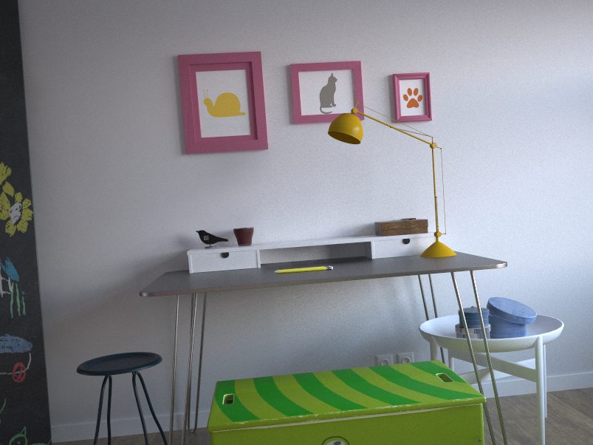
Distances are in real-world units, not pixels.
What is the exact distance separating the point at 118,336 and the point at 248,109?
3.97ft

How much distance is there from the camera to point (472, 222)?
3143 millimetres

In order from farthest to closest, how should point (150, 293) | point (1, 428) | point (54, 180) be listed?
point (54, 180)
point (1, 428)
point (150, 293)

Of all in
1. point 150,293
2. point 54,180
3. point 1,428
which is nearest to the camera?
point 150,293

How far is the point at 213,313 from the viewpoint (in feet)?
10.1

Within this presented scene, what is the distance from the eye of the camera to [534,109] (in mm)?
3153

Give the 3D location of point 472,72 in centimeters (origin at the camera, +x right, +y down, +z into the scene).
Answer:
(84, -71, 313)

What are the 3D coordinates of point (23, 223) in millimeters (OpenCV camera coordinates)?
(-1175, 7, 2878)

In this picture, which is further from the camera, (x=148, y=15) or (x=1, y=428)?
(x=148, y=15)

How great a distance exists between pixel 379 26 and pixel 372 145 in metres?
0.55

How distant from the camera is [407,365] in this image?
2294mm

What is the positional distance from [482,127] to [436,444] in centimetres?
175

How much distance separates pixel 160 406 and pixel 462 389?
1633 mm

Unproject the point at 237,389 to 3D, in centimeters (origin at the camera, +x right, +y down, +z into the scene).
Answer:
(-20, 56, 215)

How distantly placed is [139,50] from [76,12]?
31cm

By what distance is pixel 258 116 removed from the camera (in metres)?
3.04

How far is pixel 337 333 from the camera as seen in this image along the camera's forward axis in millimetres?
3111

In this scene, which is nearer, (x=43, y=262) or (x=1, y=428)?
(x=1, y=428)

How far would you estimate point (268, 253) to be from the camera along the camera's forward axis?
10.0 feet

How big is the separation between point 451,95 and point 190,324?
1641mm

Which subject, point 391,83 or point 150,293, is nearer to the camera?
point 150,293

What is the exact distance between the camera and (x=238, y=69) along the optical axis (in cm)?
305

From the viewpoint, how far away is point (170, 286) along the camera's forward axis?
7.84 ft
